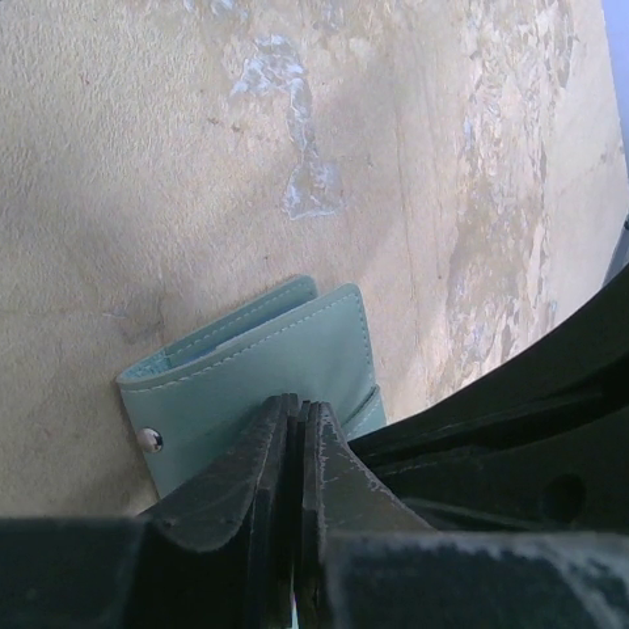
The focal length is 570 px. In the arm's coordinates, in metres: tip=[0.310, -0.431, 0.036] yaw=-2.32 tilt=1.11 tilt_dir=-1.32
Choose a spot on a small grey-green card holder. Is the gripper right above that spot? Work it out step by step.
Small grey-green card holder: at (287, 346)
Spot straight below the gripper: (300, 410)
Offset right in the image ≈ 0.003 m
Offset up in the image ≈ 0.016 m
Image right, in the arm's axes = (cos(yaw), sin(yaw)) = (cos(-2.32), sin(-2.32)) = (-0.681, -0.732)
Image up, in the arm's axes = (-sin(yaw), cos(yaw)) = (0.732, -0.681)
Move = offset right × image right + offset up × image up = 0.003 × (-0.681, -0.732) + 0.016 × (0.732, -0.681) = (0.010, -0.013) m
Goal = tip + move = (0.310, -0.431) + (0.010, -0.013) = (0.320, -0.444) m
Distance to move = √(0.010² + (-0.013)²) = 0.016 m
Lined up (within 0.02 m)? 0.016 < 0.02, so yes
